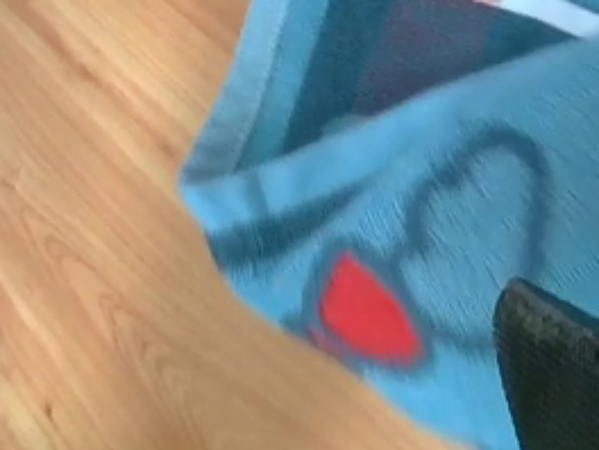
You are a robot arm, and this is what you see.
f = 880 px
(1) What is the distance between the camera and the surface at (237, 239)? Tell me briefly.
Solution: The depth is 236 millimetres.
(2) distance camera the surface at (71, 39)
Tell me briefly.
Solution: 355 millimetres or so.
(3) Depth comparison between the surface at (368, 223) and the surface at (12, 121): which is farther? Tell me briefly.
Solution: The surface at (12, 121) is farther.
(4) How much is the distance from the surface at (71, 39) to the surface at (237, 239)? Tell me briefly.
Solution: 163 millimetres or so.
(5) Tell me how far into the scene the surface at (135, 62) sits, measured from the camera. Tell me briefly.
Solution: About 333 millimetres.
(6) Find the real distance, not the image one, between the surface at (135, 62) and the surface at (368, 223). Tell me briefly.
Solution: 161 millimetres
